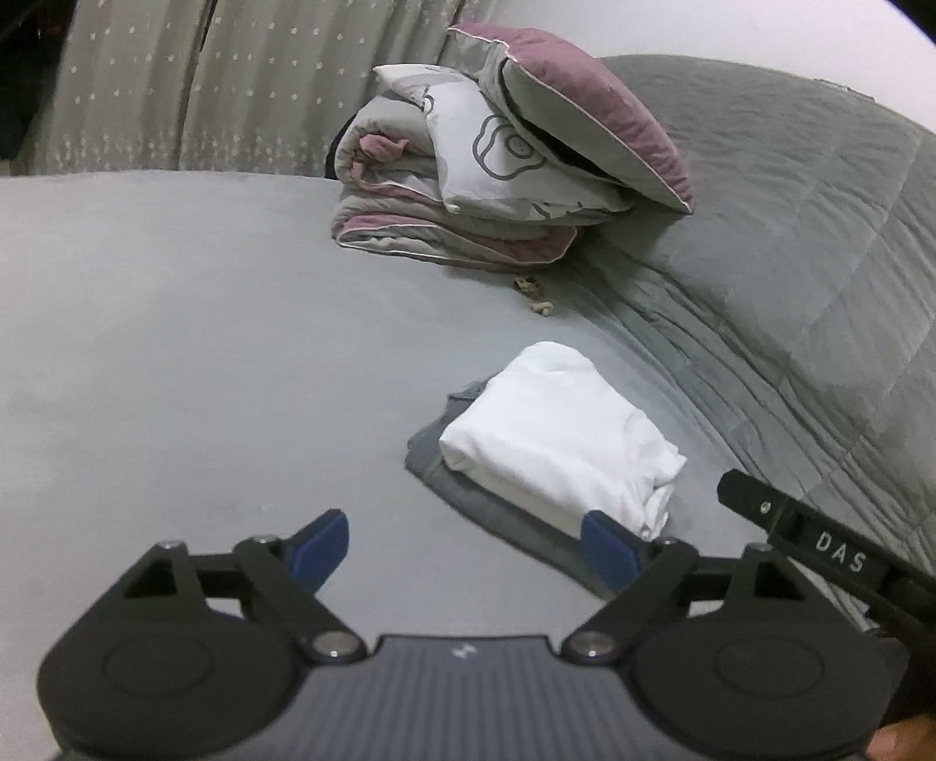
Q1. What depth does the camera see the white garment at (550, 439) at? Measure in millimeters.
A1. About 330 mm.

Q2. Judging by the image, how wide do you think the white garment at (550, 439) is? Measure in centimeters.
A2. About 17.9 cm.

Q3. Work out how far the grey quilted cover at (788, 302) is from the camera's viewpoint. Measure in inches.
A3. About 18.8 in.

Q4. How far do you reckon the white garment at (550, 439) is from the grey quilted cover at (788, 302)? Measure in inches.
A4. About 17.7 in.

